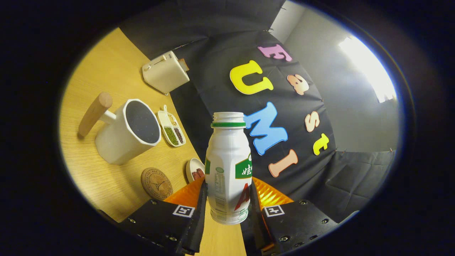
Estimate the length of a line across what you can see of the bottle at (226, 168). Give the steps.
Actual span ≈ 4.7 cm
Edge pixels: (205, 168), (252, 168)
Span in the image = 252 − 205 = 47 px
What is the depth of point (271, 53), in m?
0.671
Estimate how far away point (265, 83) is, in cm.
68.7
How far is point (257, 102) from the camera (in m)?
0.695
